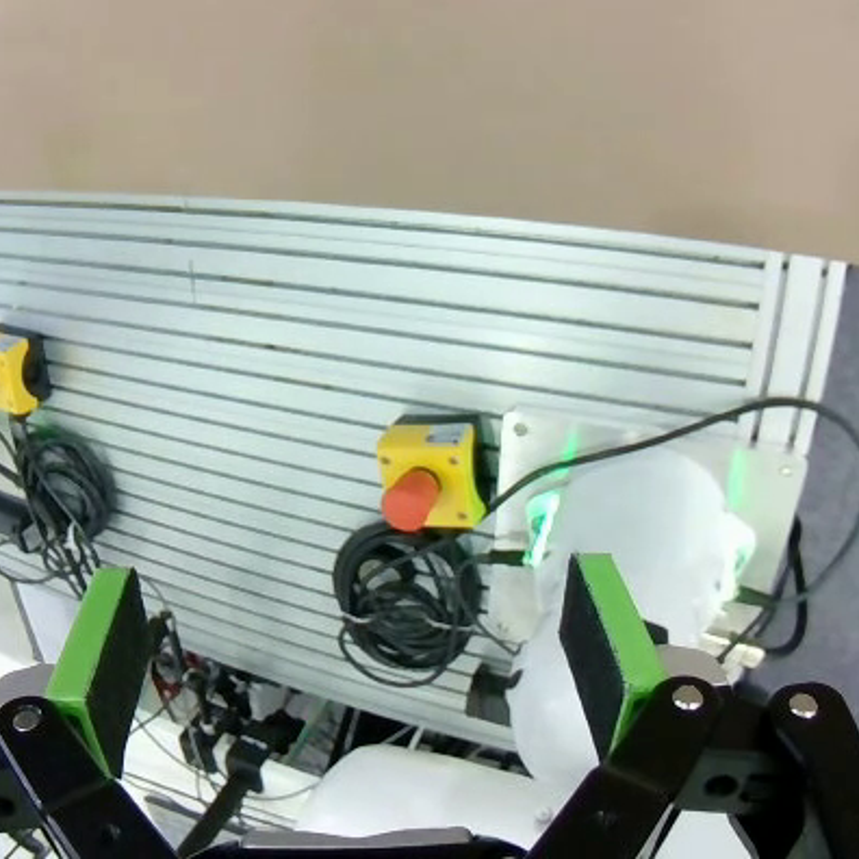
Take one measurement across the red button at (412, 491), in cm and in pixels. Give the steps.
Real size ≈ 5.0 cm
Endpoints: (395, 527), (424, 469)
Size in pixels = sqrt((424 - 395)^2 + (527 - 469)^2) = 65 px
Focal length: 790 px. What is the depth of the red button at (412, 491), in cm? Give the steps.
Depth = focal length * real size / size in pixels = 790 * 5.0 / 65 = 60.8 cm
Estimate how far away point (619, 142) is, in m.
0.375
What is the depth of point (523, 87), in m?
0.384
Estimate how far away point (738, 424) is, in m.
0.534
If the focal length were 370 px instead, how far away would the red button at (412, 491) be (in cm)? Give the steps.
Depth = focal length * real size / size in pixels = 370 * 5.0 / 65 = 28.5 cm
